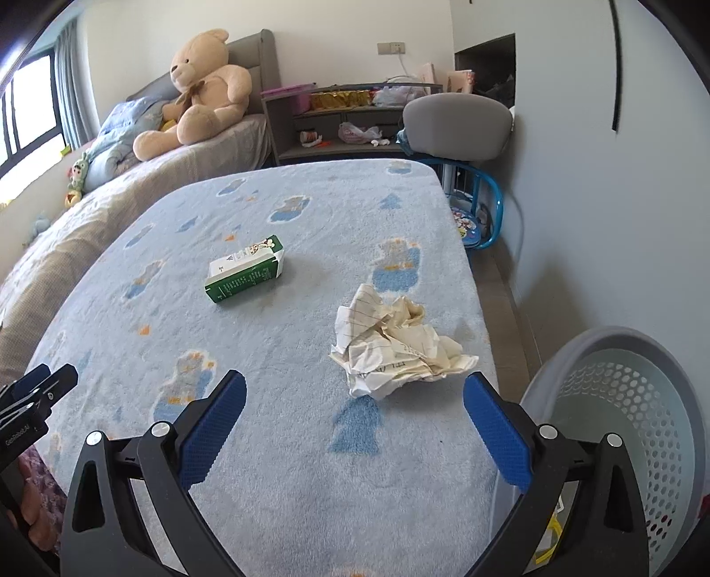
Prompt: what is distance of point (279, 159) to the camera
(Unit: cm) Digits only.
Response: 115.6

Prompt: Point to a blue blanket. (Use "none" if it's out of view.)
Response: (289, 444)

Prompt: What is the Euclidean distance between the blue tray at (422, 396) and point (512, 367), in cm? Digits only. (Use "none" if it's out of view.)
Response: none

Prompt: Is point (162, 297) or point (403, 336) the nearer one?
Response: point (403, 336)

